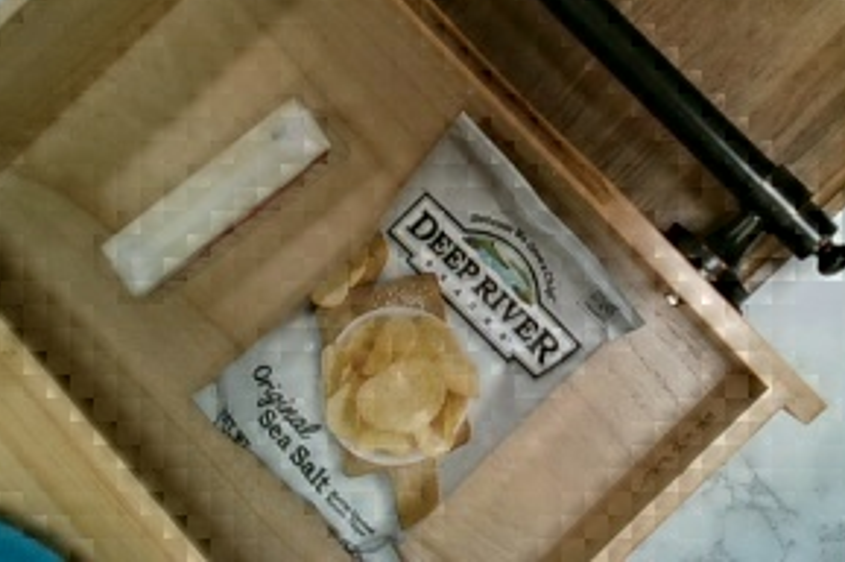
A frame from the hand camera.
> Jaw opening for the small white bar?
The small white bar: about 29 millimetres.
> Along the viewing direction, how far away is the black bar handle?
Close to 392 millimetres.
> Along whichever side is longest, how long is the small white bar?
Looks like 121 millimetres.
